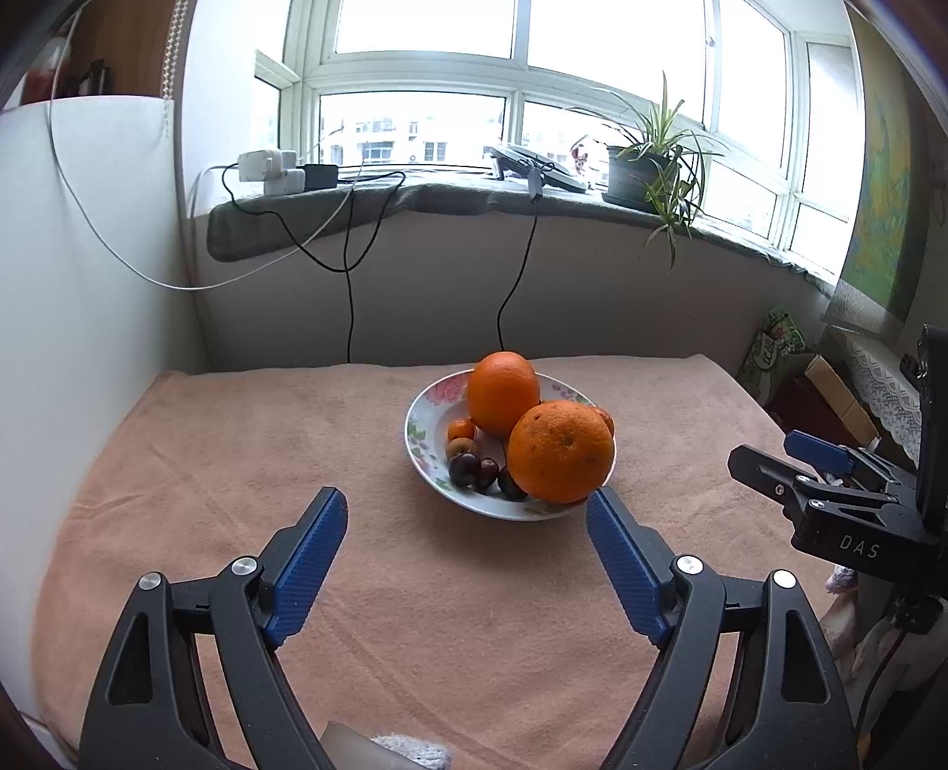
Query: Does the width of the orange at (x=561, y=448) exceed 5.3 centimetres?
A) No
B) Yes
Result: B) Yes
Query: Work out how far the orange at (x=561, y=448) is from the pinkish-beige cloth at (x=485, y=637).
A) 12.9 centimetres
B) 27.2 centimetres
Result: A) 12.9 centimetres
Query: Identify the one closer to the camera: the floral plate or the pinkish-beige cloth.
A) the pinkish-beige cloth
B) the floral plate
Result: A) the pinkish-beige cloth
